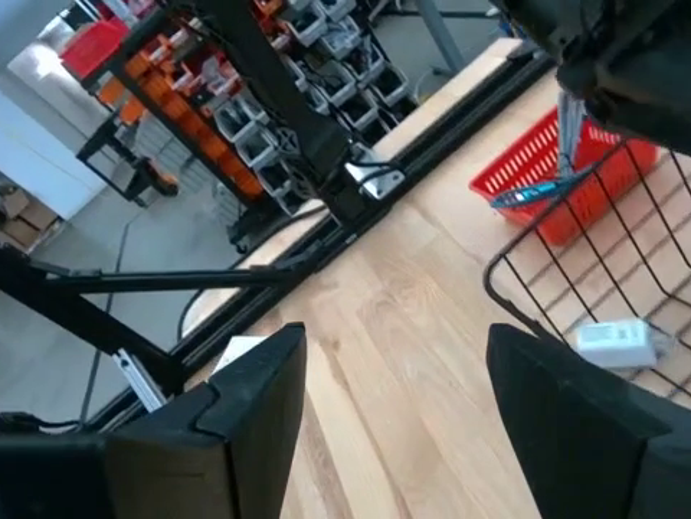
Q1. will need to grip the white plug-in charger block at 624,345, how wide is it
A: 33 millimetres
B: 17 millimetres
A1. A

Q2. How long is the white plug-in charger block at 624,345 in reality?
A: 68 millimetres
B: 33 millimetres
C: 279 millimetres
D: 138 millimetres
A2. A

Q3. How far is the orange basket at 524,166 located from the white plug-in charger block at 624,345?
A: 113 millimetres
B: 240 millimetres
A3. B

